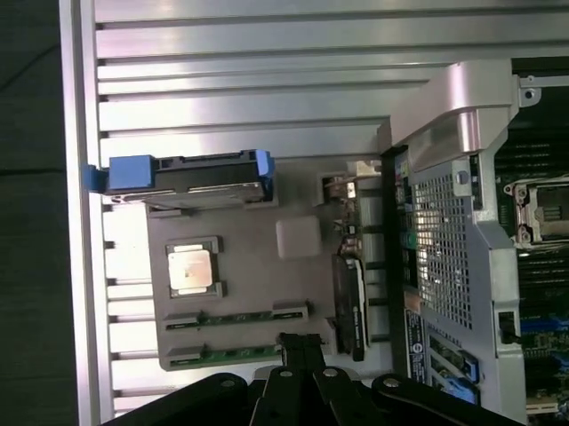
(1) camera to the point at (473, 21) distance pls
I need it in cm. Leave out the unit.
Solution: 39.1
(2) Using depth, how far is the point at (309, 200) from the point at (34, 340)? I need it in cm. Leave out the unit.
Solution: 129.6
(3) What distance is there between the point at (19, 168) and the point at (473, 21)? I need it in cm. Leave out the unit.
Solution: 141.8
(4) Estimate how far from the lens the point at (19, 168) is. I need it in cm. Leave out the unit.
Solution: 122.2
(5) Estimate the true distance between the point at (332, 376) and the point at (33, 353). I need it in cm. Leave out the unit.
Solution: 147.0
(6) What's the depth of the point at (309, 200) in this frame? I need it in cm. Leave out the unit.
Solution: 37.6
(7) Is the point at (34, 340) farther from the camera than the point at (332, 376)? (yes/no)
Solution: Yes.
